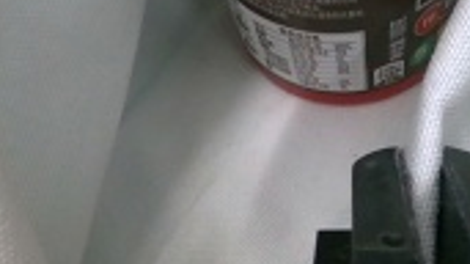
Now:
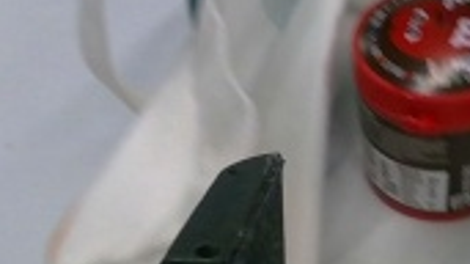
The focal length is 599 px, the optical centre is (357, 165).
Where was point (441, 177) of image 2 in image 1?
[354, 41]
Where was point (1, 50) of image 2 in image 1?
out of view
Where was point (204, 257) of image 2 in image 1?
on the gripper
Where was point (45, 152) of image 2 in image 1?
out of view
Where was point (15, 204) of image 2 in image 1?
out of view
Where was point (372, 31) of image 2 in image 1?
out of view
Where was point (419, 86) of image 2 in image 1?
out of view
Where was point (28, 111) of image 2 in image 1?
out of view
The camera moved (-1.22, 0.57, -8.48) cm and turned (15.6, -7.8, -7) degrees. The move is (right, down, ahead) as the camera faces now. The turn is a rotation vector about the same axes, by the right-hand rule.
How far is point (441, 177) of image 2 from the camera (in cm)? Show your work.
In image 1: (354, 41)
Lens distortion: small
Corrected for the turn = (354, 41) rotated by (-15.6, 7.8, 7) degrees = (441, 211)
Parallax in y = 211 - 177 = 34 px
Pixels from centre = 211 - 165 = 46 px
Depth = (focal length · move down - pixels from centre · move ahead) / parallax = (599 · 0.57 - 46 · (-8.48)) / 34 = (341.43 - (-390.08)) / 34 = 731.51 / 34 = 21.5 cm
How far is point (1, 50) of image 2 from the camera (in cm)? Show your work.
In image 1: out of view, so can't triangulate
Depth by eye ≈ 34.8 cm
